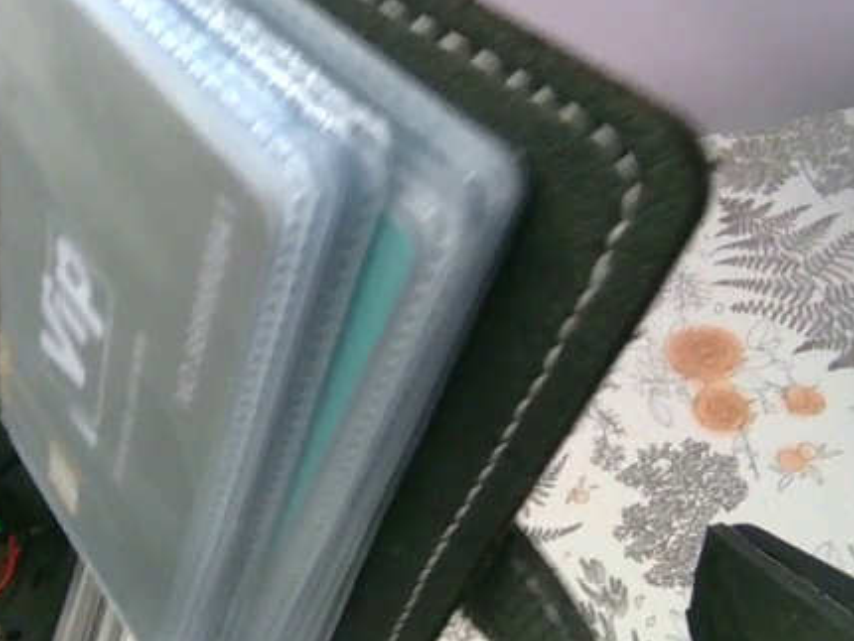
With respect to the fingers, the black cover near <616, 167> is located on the right.
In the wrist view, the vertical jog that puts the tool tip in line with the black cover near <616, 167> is 5.4 centimetres up.
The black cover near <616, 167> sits 5.5 centimetres from the camera.
